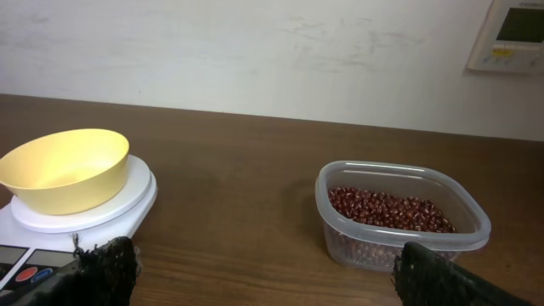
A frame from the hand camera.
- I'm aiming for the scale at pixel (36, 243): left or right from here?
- Left.
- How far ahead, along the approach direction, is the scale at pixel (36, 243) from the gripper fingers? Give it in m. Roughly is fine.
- 0.13 meters.
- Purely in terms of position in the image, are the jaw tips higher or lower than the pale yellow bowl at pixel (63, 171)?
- Lower.
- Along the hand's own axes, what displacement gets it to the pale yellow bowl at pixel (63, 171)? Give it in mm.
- 252 millimeters to the left; 88 millimeters down; 219 millimeters forward.
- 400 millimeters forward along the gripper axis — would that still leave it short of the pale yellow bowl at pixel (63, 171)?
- No.
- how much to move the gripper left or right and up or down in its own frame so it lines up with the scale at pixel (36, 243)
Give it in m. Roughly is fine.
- 0.23 meters to the left; 0.12 meters down.
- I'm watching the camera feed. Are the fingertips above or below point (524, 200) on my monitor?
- Below.
